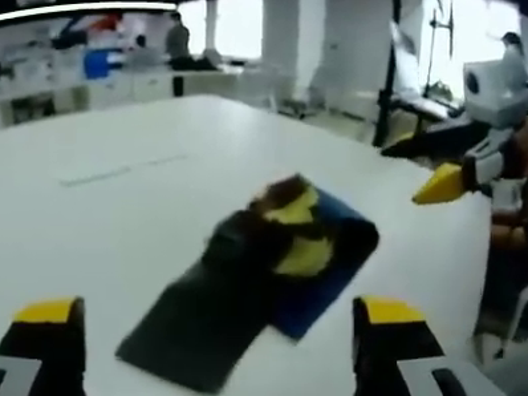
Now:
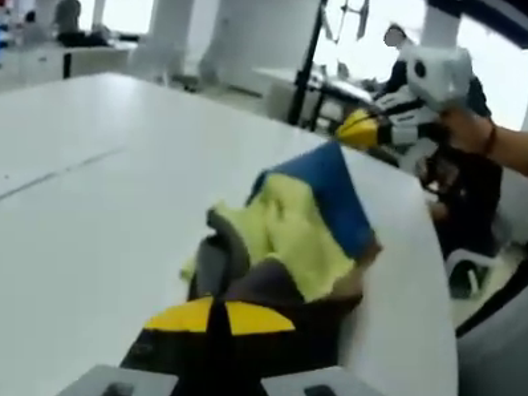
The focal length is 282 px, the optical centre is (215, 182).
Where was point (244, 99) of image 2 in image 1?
[351, 123]
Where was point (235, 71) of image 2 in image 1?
[342, 96]
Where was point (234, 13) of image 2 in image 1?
[340, 37]
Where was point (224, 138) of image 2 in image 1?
[290, 152]
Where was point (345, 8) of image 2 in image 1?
[434, 23]
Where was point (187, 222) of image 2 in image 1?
[218, 212]
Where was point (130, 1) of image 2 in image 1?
[239, 27]
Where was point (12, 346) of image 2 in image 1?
[50, 265]
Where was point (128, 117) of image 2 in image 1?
[208, 132]
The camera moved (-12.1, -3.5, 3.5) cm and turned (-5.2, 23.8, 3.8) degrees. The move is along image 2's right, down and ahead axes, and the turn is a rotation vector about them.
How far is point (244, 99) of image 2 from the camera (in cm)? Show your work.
In image 1: (351, 123)
Lens distortion: too large to triangulate
Depth ≈ 428.9 cm
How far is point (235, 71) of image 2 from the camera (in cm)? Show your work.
In image 1: (342, 96)
Lens distortion: too large to triangulate
Depth ≈ 450.5 cm
